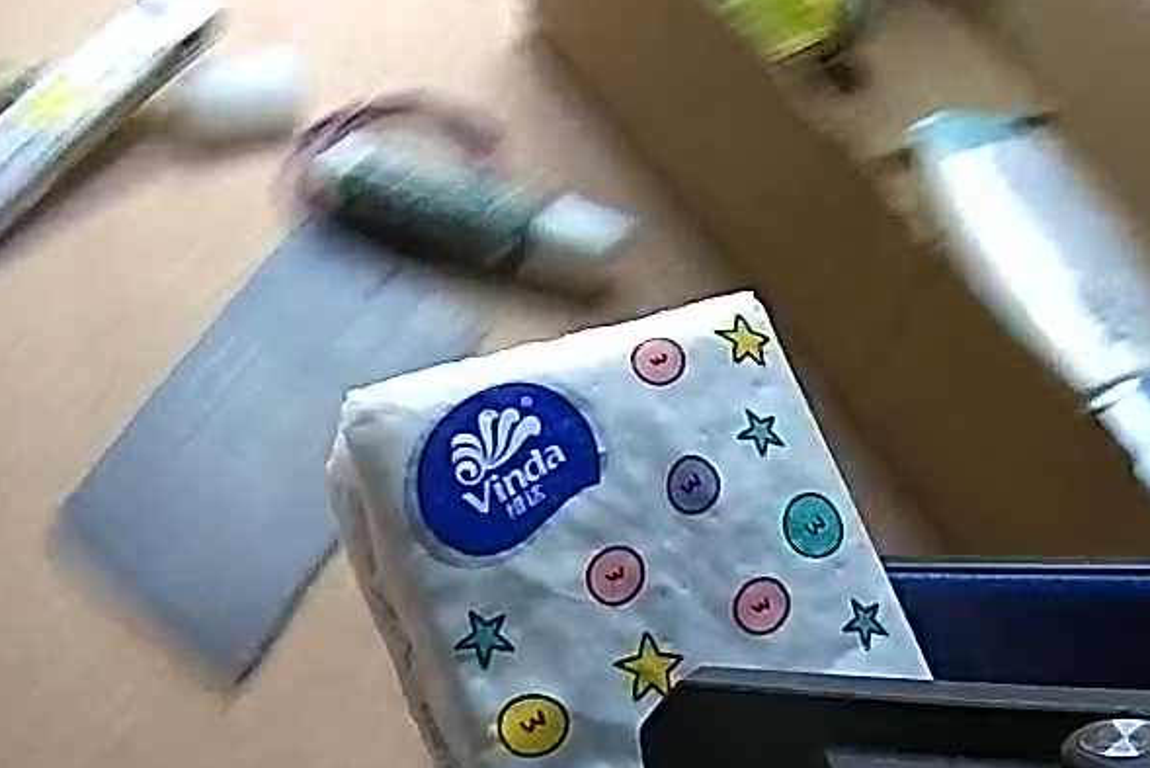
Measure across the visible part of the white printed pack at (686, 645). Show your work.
Physical span ≈ 4.6 cm
Opposite edges: (432, 749), (883, 566)
Span in the image = √((883 - 432)² + (749 - 566)²) = 487 px
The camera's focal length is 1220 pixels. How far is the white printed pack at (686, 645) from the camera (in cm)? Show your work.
Depth = focal length × physical span / span in the image = 1220 × 4.6 / 487 = 11.5 cm
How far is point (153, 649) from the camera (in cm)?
20.5
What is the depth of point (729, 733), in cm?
9.3
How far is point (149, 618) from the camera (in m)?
0.21
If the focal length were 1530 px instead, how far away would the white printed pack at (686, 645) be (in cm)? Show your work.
Depth = focal length × physical span / span in the image = 1530 × 4.6 / 487 = 14.5 cm
